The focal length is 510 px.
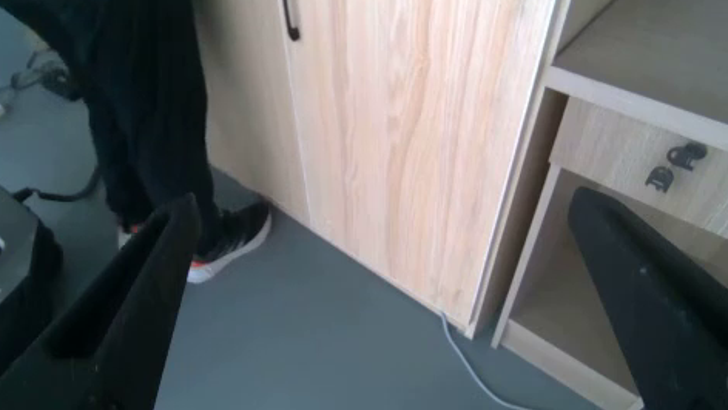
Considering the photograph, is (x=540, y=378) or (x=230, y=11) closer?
(x=230, y=11)

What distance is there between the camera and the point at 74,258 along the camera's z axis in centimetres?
120.4

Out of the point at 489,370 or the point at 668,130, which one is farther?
the point at 489,370

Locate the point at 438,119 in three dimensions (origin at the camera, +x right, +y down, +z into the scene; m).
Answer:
(0.109, -0.123, 0.762)

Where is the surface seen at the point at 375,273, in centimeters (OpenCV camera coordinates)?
(2.8, 17.0, 122.7)

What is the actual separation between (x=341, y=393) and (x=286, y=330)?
19.3 centimetres

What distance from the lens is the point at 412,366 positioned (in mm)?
1076

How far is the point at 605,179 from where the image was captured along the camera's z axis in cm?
66.3

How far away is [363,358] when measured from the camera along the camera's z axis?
108.6 centimetres

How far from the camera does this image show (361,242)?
111.0 centimetres

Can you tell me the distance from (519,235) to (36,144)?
1.386 metres

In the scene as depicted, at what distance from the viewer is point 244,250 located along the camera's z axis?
125.2 cm

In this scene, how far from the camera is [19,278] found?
3.127 ft

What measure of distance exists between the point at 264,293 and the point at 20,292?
0.503 metres

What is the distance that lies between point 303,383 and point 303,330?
0.121 metres

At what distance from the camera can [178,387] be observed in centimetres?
105.0

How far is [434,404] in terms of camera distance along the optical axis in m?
1.024

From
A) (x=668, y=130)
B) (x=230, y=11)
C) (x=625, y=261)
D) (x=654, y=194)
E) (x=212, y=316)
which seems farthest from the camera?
(x=212, y=316)

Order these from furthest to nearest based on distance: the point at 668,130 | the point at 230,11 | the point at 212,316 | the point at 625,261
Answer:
1. the point at 212,316
2. the point at 230,11
3. the point at 668,130
4. the point at 625,261

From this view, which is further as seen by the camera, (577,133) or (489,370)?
(489,370)

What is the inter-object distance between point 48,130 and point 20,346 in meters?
0.759

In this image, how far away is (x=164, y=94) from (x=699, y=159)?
753mm

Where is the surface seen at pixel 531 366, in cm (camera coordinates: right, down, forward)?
(35.3, 34.3, 107.7)
